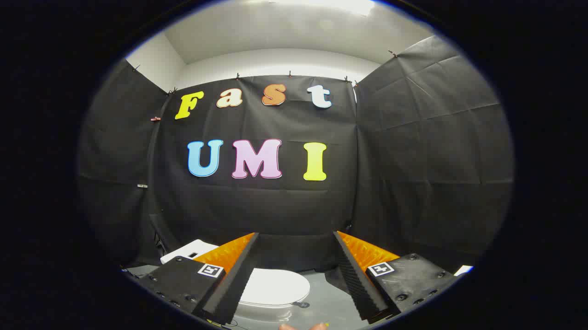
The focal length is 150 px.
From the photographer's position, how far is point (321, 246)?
0.98 metres

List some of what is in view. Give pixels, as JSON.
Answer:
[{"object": "white cistern", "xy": [189, 251]}, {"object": "white ceiling", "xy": [285, 31]}, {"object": "grey floor", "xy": [329, 298]}, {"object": "closed toilet lid", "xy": [275, 286]}]

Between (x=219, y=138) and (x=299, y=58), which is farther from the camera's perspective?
(x=299, y=58)

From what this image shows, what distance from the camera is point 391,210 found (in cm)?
71.7

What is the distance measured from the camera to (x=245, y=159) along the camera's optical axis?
103.1 centimetres

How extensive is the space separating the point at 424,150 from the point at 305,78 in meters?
1.20

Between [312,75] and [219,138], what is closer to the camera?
[219,138]

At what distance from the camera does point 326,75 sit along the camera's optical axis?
47.77 inches

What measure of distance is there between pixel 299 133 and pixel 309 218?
0.72 m

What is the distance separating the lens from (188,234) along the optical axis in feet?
3.01

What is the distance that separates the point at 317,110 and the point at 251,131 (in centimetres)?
55.4

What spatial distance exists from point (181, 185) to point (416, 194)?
1.64m

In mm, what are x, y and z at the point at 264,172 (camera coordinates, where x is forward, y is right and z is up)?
(1028, -203, -59)

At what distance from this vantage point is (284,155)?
1050mm

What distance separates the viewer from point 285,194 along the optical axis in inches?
39.90

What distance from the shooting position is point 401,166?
0.70 meters

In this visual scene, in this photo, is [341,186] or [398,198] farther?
[341,186]

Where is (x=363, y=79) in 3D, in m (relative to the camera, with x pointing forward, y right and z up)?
(0.998, 0.612, 0.886)
